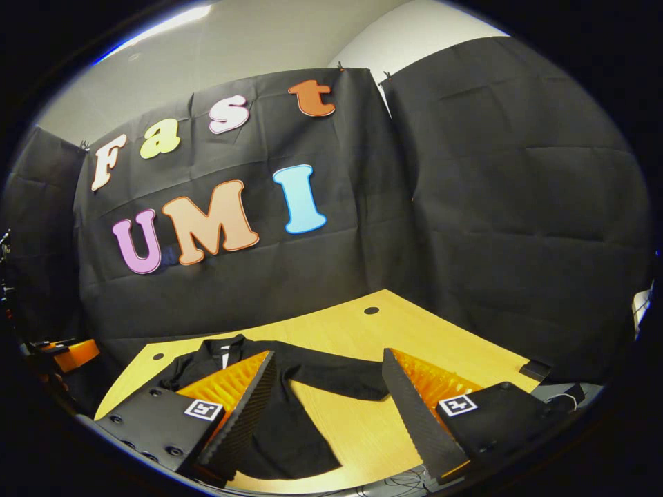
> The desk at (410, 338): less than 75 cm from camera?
Yes
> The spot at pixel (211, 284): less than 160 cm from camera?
Yes
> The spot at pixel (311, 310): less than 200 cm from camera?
Yes
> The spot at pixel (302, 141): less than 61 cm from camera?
No
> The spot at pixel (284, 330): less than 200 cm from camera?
Yes
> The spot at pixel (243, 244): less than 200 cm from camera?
Yes
